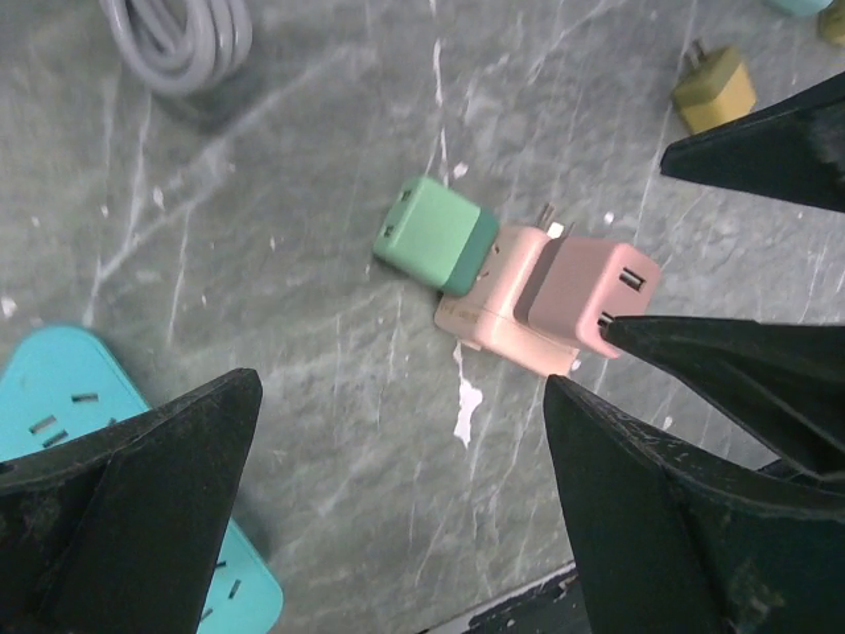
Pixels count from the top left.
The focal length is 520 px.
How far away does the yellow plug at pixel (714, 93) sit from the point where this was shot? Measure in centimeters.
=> 31.8 centimeters.
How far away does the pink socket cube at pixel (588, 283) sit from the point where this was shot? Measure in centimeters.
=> 18.9 centimeters.
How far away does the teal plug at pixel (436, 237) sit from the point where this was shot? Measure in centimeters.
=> 23.1 centimeters.
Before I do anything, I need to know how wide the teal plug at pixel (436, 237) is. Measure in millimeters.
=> 50 millimeters.
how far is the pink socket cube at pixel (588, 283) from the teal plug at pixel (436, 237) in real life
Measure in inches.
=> 2.9 inches.
